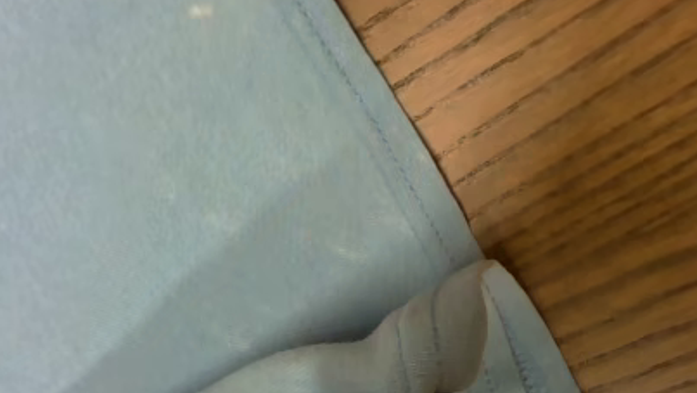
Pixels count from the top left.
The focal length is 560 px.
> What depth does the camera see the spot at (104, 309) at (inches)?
7.5 in.
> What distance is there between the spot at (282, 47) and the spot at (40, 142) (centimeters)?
8.6 cm.
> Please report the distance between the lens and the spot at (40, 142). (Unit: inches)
7.5 in.
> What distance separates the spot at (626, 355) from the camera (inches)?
5.8 in.
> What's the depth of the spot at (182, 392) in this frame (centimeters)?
18.7 cm.
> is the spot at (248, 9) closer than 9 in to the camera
Yes.
